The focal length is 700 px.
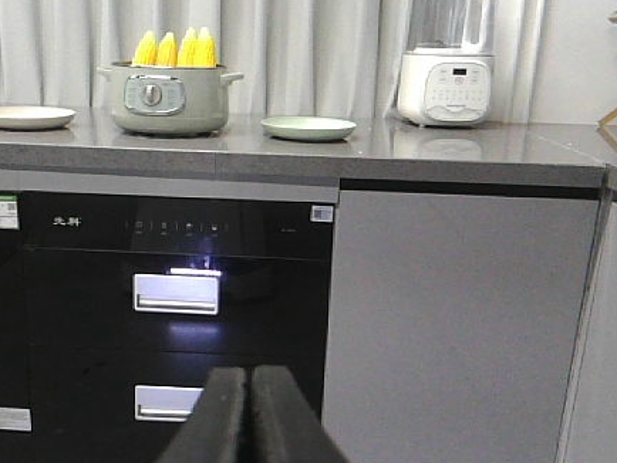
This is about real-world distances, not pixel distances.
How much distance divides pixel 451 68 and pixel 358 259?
1.885 ft

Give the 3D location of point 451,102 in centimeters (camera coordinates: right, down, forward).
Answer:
(32.5, -29.4, 165.2)

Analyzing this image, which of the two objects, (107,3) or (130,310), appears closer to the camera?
(130,310)

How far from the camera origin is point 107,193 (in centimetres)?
126.8

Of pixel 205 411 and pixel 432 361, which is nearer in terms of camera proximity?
pixel 205 411

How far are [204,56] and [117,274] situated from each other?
48.9 cm

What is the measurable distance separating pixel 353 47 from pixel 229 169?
701 mm

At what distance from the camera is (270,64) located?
1.833 metres

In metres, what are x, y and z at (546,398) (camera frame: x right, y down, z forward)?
(0.455, 0.322, 1.399)

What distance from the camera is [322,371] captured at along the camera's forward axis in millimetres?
1384

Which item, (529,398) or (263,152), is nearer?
(263,152)

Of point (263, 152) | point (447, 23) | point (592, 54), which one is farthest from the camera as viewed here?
point (592, 54)

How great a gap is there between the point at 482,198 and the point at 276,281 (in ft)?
1.319

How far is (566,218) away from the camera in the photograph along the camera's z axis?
1.296 m

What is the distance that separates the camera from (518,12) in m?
1.792

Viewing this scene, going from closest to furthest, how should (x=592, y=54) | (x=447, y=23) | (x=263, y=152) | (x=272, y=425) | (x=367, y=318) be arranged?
(x=272, y=425), (x=263, y=152), (x=367, y=318), (x=447, y=23), (x=592, y=54)

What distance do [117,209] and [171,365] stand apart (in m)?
0.333

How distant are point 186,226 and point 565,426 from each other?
81.0 centimetres

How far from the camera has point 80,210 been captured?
1.278 meters

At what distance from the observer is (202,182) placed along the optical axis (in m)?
1.268

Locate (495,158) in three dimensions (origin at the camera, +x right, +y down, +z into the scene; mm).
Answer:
(334, -131, 1304)

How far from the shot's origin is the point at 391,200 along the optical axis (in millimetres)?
1282

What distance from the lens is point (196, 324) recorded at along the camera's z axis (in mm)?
1351
